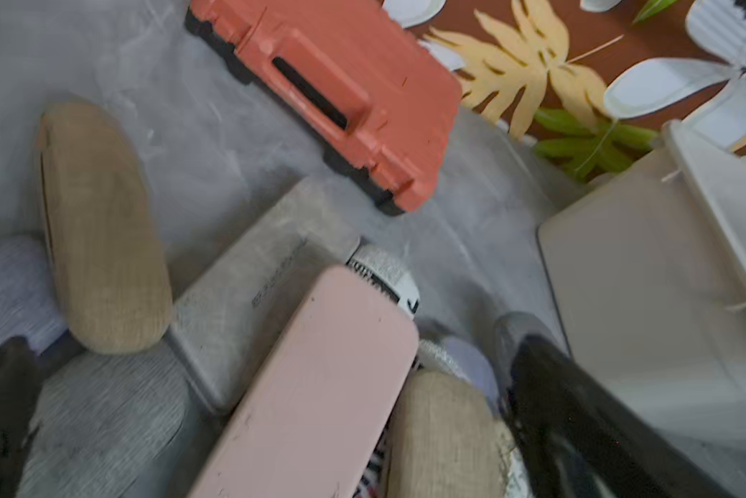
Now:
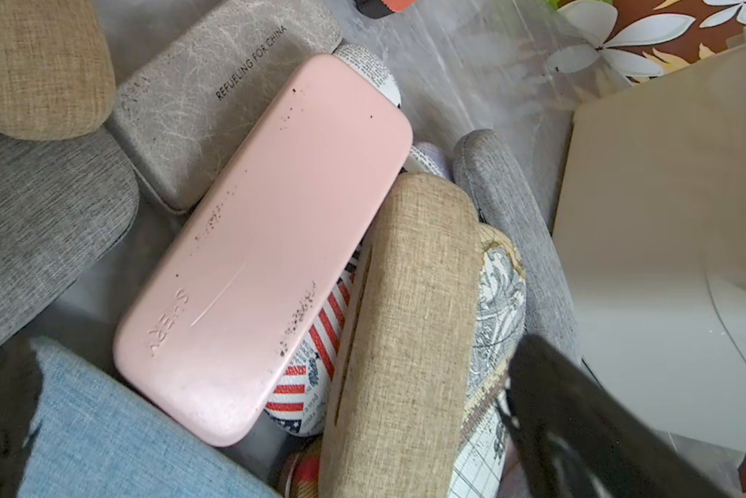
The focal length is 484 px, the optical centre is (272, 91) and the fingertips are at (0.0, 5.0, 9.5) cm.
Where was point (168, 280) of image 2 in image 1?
[211, 479]
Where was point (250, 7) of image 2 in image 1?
[278, 224]
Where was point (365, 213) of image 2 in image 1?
[380, 415]
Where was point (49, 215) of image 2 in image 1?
[120, 418]
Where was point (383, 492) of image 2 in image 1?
out of view
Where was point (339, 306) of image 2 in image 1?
out of view
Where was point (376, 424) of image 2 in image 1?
out of view
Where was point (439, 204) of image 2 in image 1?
[450, 402]
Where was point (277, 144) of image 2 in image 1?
[297, 354]
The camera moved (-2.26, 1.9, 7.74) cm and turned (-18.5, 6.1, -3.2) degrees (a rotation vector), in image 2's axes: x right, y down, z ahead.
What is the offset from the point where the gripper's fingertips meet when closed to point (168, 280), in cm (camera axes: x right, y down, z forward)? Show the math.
Match in image 1: (211, 479)
Lens distortion: small, but non-square pixels can throw off triangulation
Estimated depth ~ 20.3 cm
Right of the camera ~ -4.4 cm
Down from the camera ~ 7.4 cm
Offset = (right, down, depth) - fingertips = (-4.4, 7.4, 20.3) - (0.0, 5.0, 9.5) = (-4.4, 2.4, 10.8) cm
Between the fingers? no
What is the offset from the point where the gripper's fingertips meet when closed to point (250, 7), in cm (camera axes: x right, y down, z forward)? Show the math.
Match in image 1: (278, 224)
Lens distortion: small, but non-square pixels can throw off triangulation
Estimated depth ~ 27.6 cm
Right of the camera ~ -1.2 cm
Down from the camera ~ -4.5 cm
Offset = (right, down, depth) - fingertips = (-1.2, -4.5, 27.6) - (0.0, 5.0, 9.5) = (-1.2, -9.5, 18.1) cm
Between the fingers? no
